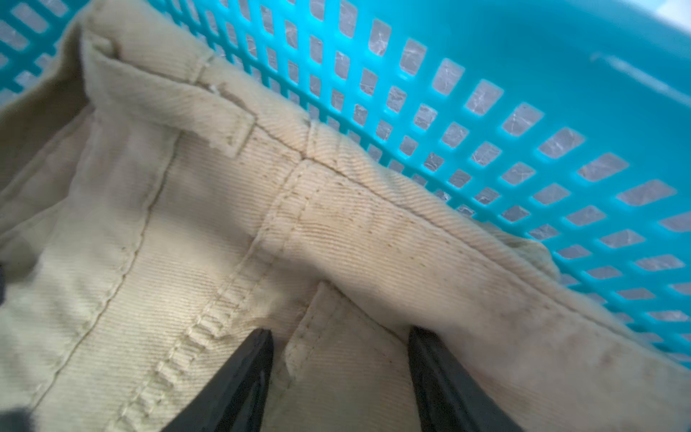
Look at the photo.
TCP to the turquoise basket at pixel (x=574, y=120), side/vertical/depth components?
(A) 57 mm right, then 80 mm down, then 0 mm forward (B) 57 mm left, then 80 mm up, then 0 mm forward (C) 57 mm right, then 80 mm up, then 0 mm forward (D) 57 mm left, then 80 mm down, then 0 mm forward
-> (C) 57 mm right, then 80 mm up, then 0 mm forward
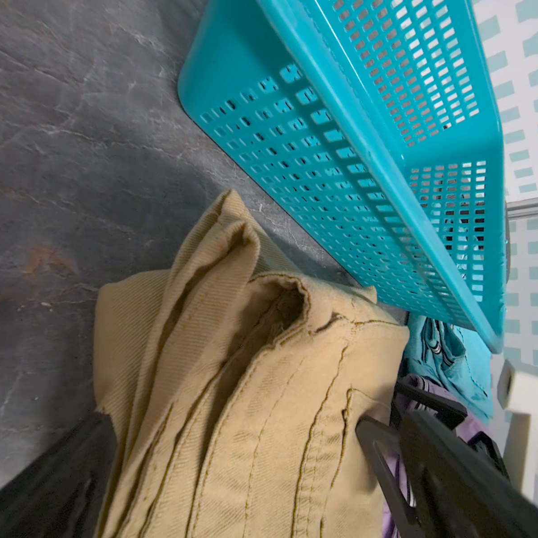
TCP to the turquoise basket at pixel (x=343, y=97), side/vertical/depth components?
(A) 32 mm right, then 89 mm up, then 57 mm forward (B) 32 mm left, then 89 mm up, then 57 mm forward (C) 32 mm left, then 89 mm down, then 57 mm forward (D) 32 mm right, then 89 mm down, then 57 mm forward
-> (A) 32 mm right, then 89 mm up, then 57 mm forward
